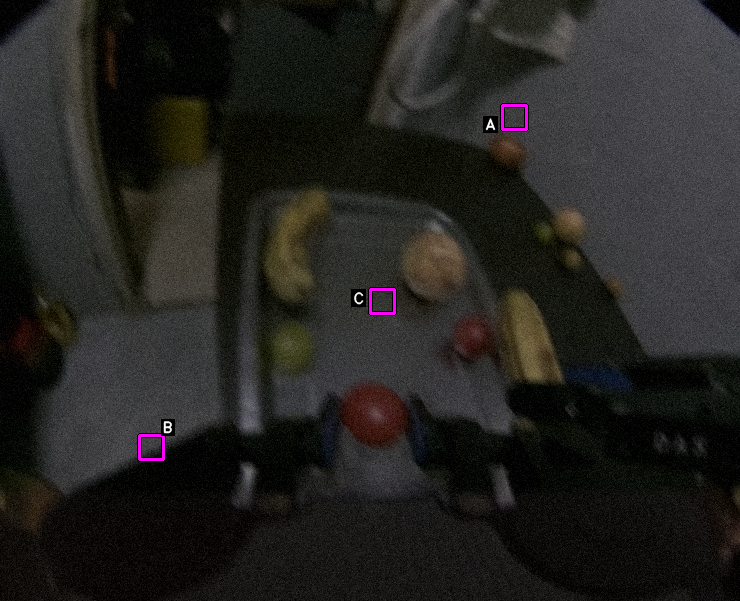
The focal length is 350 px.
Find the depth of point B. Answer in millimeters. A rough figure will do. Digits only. 742
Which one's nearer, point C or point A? point C
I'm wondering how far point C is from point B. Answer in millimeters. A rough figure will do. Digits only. 857
